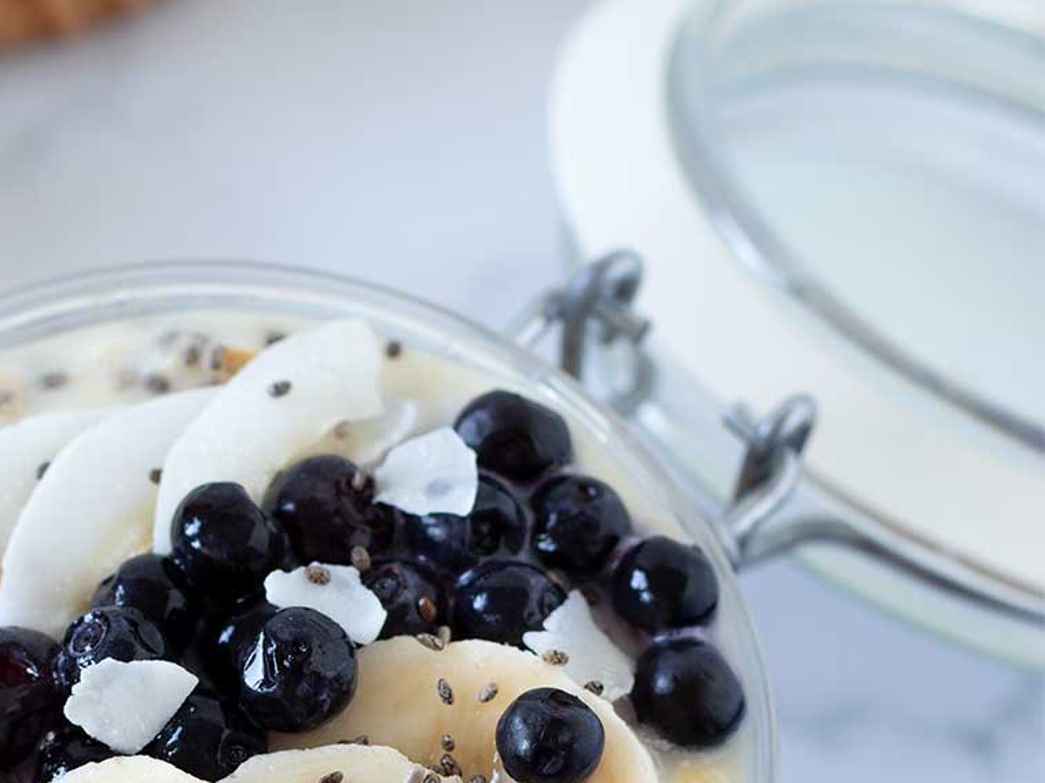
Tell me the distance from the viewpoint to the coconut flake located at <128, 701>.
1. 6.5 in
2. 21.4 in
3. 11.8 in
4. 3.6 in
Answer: 3
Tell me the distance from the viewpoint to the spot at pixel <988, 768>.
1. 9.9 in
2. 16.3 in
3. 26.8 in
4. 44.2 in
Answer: 2
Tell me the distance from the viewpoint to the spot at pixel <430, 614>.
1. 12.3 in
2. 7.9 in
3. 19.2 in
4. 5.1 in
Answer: 1
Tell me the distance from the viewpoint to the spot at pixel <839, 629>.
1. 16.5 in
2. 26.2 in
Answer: 1
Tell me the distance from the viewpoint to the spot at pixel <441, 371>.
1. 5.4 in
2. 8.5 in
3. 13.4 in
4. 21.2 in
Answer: 3
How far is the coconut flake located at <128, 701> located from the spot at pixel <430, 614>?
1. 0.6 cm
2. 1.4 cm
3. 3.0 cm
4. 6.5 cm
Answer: 3
